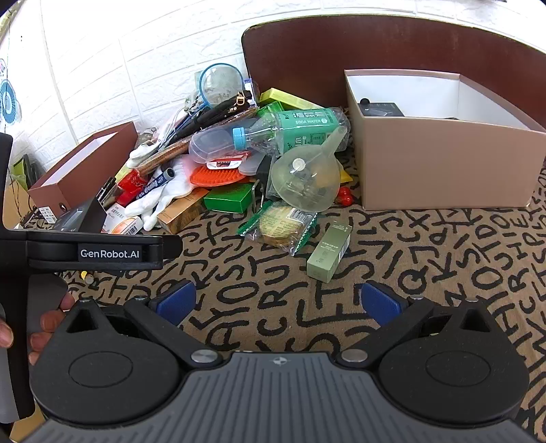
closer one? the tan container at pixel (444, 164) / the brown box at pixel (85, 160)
tan container

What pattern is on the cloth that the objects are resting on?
Black wavy animal-print stripes on brown

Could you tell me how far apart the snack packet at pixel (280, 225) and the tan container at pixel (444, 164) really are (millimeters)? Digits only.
198

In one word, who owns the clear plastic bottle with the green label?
Unknown

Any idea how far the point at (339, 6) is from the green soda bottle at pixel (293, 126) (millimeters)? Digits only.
335

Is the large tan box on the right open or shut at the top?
The large tan box is open at the top.

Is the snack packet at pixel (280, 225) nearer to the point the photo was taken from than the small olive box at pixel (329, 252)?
Nope

